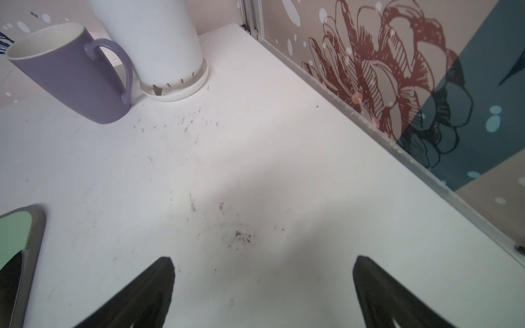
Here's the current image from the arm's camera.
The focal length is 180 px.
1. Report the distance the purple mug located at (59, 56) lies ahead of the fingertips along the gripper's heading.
In the gripper's forward direction, the gap from the tips to the purple mug located at (59, 56) measures 16.3 cm.
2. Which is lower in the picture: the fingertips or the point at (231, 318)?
The point at (231, 318) is lower in the picture.
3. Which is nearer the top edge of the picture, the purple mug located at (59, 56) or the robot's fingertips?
The purple mug located at (59, 56) is closer to the top edge than the robot's fingertips.
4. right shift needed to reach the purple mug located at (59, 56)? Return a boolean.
false
